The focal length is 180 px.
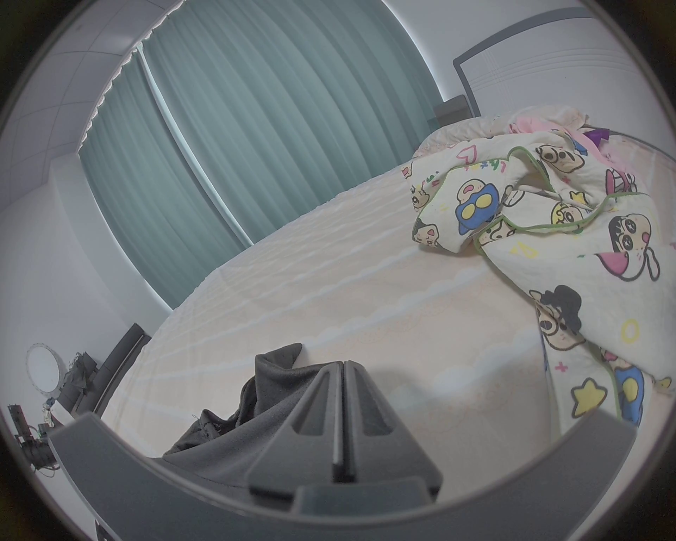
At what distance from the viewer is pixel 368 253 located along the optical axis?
268 mm

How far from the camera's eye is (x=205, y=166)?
1064 millimetres

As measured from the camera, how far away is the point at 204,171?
108.2 cm

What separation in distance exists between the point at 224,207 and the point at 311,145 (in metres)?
0.799

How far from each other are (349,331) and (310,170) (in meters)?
1.245

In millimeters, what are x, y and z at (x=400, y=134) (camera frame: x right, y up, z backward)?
(440, 948, -1046)

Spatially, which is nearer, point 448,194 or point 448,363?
point 448,363

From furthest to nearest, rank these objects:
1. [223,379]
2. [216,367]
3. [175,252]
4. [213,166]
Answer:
[175,252], [213,166], [216,367], [223,379]

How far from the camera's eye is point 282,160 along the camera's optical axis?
1.102 metres

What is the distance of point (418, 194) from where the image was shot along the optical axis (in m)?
0.196

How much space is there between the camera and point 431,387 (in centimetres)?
9.3

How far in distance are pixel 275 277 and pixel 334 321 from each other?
24.1 centimetres

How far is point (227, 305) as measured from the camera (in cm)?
40.3

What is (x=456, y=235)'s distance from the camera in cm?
14.3

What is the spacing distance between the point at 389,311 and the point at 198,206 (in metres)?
1.683

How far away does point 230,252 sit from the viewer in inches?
56.62

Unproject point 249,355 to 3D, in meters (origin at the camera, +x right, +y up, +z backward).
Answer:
(-0.112, -0.107, -0.207)

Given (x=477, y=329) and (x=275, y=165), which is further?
(x=275, y=165)

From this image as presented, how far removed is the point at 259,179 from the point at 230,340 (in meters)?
1.237

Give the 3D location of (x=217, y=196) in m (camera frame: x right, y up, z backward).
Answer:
(-0.925, 0.575, -1.187)

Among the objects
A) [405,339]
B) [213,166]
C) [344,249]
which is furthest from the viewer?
[213,166]

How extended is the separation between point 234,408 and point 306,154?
1.323m

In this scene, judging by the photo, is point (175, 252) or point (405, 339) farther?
point (175, 252)
